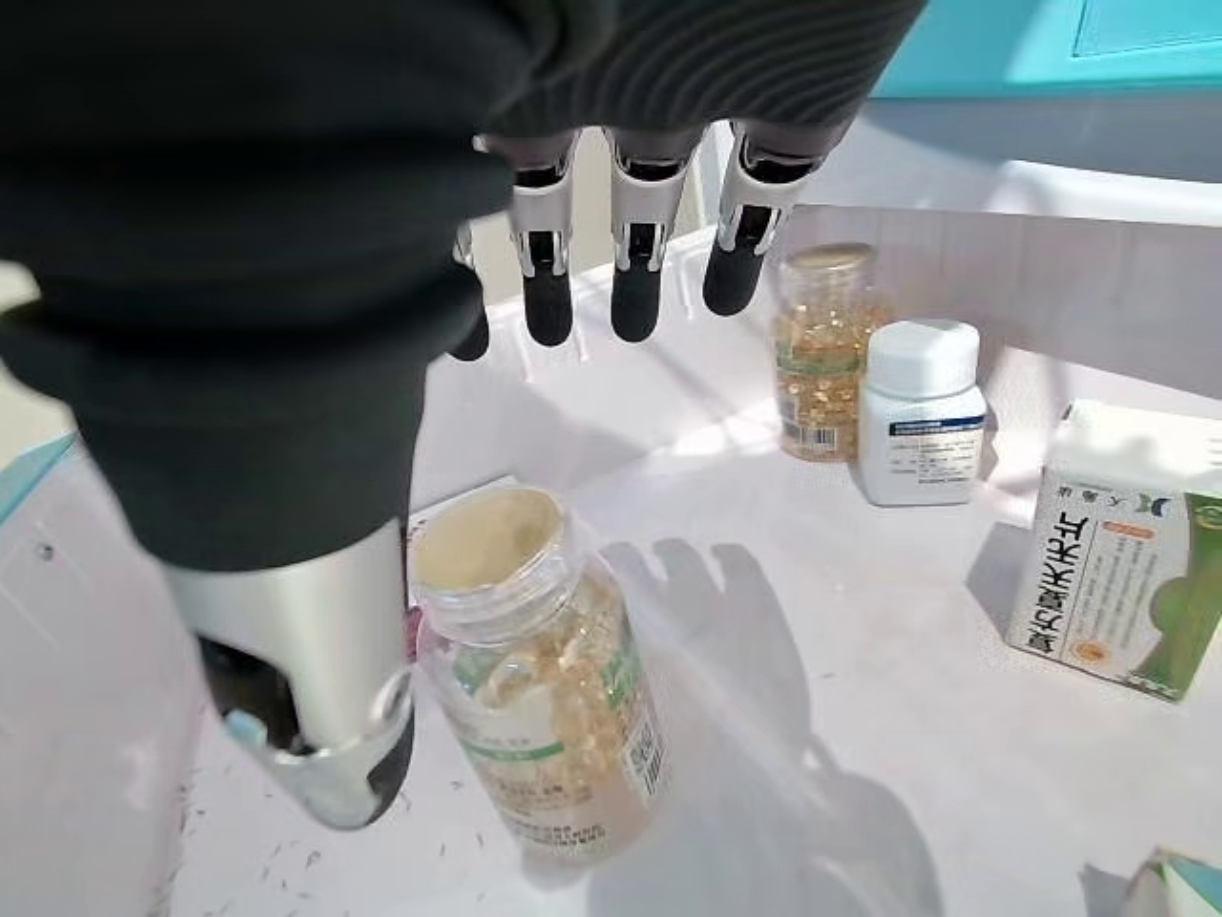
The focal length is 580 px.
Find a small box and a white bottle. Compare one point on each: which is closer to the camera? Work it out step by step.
Small box: at (1117, 572), depth ~ 15.3 cm
White bottle: at (921, 411), depth ~ 22.7 cm
Depths: 15.3 < 22.7
Answer: small box
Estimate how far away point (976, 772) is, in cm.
16.1
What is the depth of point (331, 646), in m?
0.07
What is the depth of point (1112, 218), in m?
0.16
